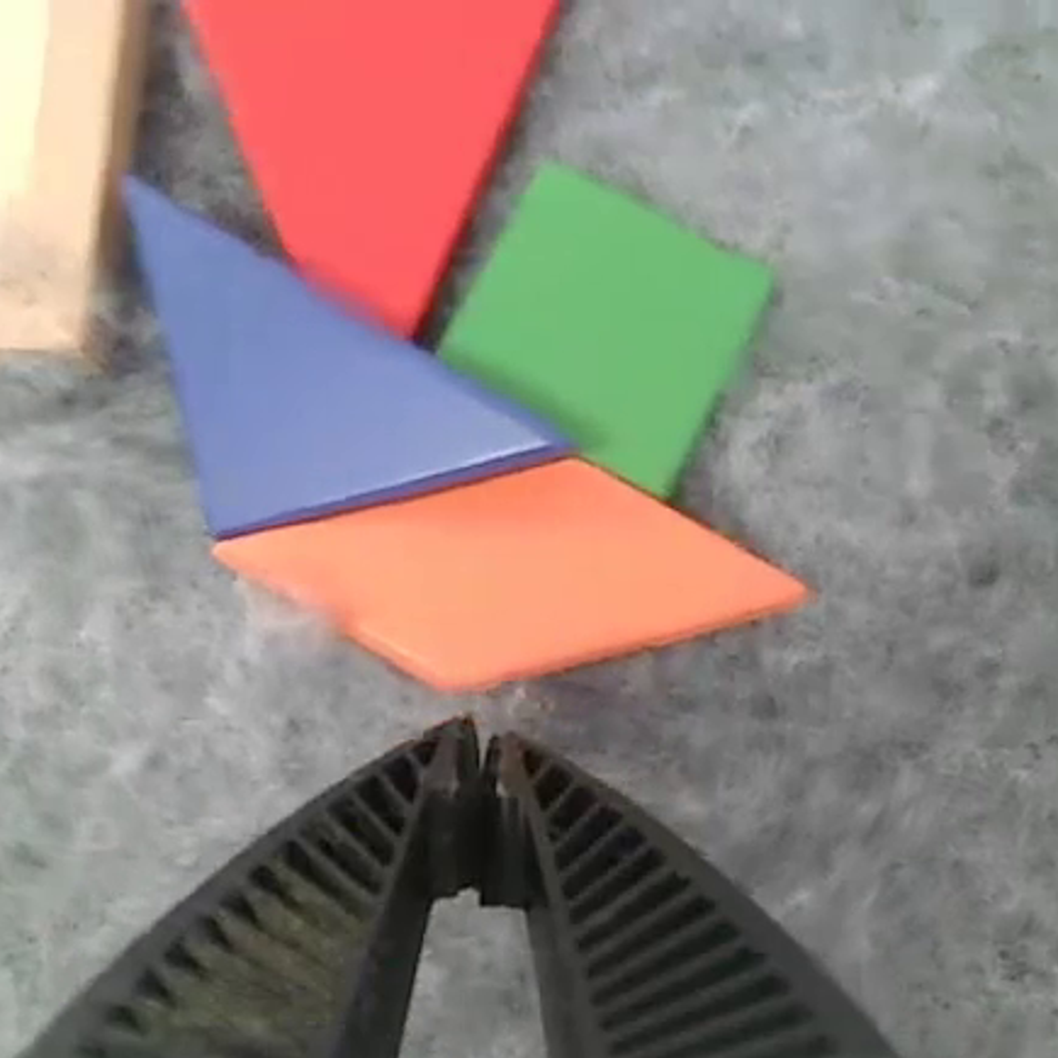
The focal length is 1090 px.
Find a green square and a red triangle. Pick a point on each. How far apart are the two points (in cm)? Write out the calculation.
Green square: at (611, 319), depth ≈ 14.4 cm
Red triangle: at (375, 125), depth ≈ 14.8 cm
Offset in the image plane ≈ 4.2 cm
Depth offset = 14.8 - 14.4 = 0.4 cm
Straight-line distance = sqrt(offset in the image plane^2 + depth offset^2) = sqrt(4.2^2 + 0.4^2) = 4.2 cm
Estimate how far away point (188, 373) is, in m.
0.14
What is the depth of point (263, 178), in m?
0.14
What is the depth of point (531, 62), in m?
0.15
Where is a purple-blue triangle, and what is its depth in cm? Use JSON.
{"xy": [302, 392], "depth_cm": 13.5}
